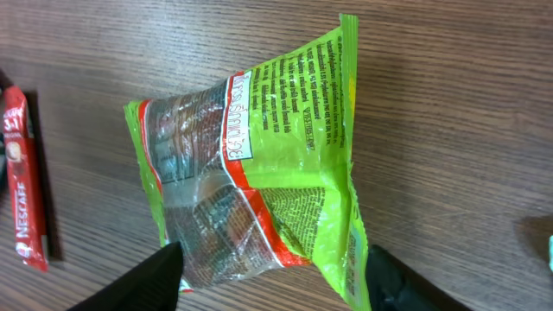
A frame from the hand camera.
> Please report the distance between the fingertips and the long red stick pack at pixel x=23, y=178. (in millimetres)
249mm
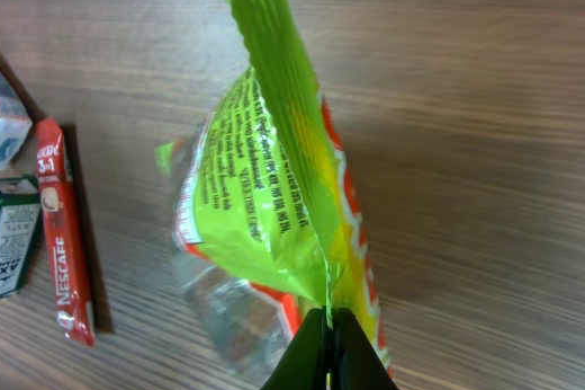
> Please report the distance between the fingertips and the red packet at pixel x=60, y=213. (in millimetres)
233mm
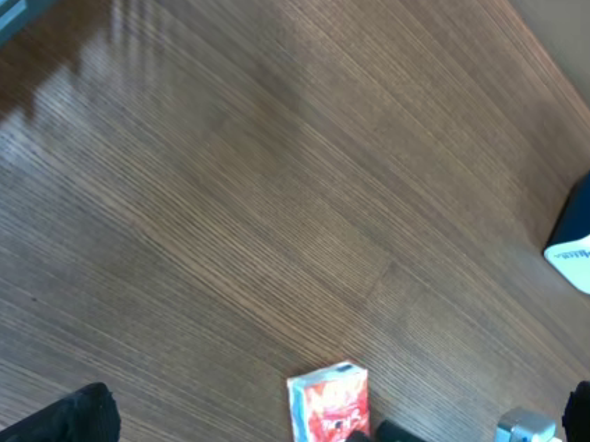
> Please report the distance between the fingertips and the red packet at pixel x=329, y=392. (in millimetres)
216mm
